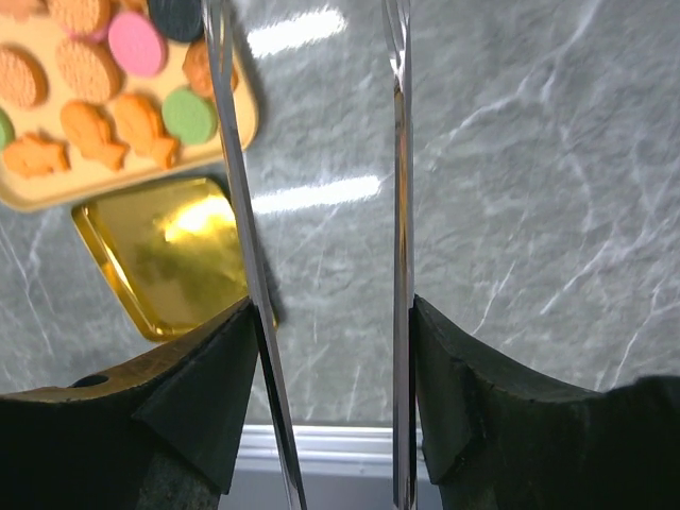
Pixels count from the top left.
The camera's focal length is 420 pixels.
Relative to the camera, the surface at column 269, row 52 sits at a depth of 0.30 m.
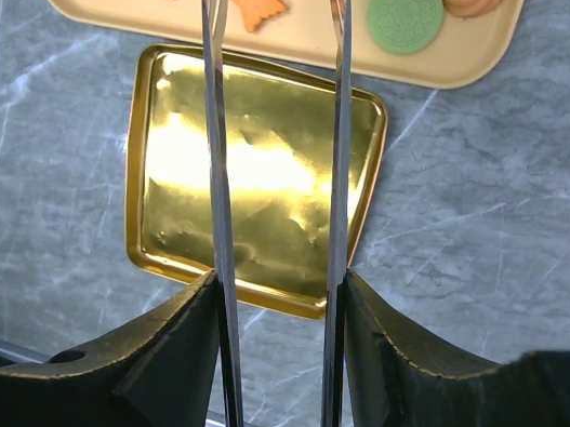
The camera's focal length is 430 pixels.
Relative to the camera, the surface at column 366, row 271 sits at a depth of 0.32 m.
